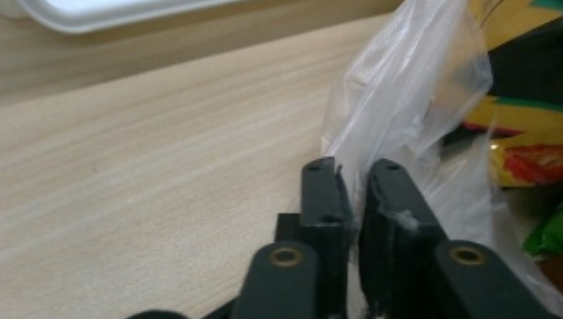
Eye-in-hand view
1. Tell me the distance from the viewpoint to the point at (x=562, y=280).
About 12.8 cm
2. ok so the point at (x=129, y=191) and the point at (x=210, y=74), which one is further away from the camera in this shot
The point at (x=210, y=74)
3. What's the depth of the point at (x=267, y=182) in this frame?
About 14.9 cm
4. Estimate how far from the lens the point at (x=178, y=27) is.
About 17.4 cm
